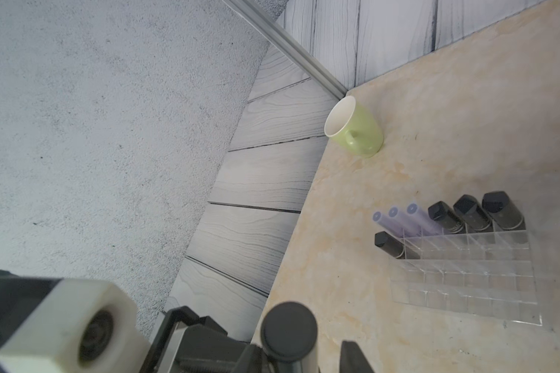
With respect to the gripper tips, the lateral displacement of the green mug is 9.7 cm right.
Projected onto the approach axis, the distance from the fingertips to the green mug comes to 39.6 cm.
